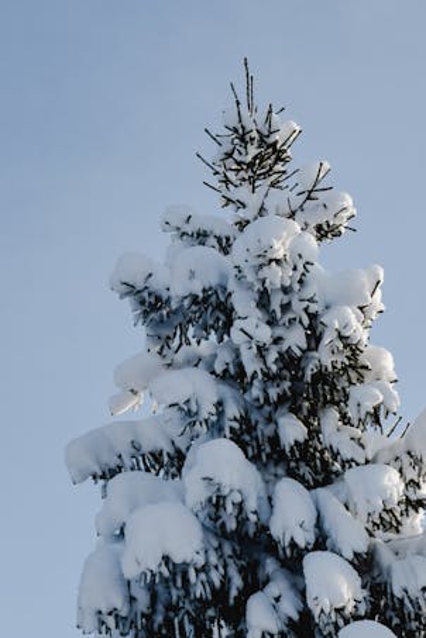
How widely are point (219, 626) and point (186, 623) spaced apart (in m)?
0.32

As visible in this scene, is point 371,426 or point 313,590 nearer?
point 313,590

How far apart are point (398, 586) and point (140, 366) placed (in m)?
3.61

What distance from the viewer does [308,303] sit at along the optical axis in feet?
32.5

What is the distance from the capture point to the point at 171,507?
331 inches

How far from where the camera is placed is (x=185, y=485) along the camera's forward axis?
28.6ft

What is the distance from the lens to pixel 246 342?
31.8ft

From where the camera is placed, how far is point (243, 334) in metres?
9.71

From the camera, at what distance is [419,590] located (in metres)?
8.25

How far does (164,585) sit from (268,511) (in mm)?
984

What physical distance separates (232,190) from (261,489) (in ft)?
13.5

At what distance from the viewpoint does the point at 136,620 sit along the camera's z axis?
8.84 metres

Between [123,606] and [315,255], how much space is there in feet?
10.8

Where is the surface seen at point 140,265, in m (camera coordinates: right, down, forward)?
(-0.65, -0.47, 10.60)

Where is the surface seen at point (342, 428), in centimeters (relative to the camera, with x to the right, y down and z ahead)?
(105, 90, 967)

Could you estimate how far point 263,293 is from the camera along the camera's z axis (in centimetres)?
995

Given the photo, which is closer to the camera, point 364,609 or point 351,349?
point 364,609

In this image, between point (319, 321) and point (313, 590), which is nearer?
point (313, 590)

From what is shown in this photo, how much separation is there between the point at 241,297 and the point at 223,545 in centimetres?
219

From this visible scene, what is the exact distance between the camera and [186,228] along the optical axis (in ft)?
36.8

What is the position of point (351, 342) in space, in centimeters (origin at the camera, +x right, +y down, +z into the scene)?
(112, 21, 974)
